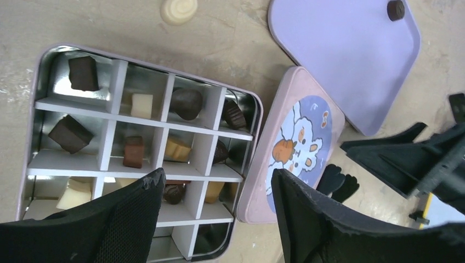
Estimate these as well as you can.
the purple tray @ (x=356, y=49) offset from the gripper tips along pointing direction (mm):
265
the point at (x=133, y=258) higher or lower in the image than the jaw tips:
lower
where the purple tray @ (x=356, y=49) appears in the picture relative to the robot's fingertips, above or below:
above
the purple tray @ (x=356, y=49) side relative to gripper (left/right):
right
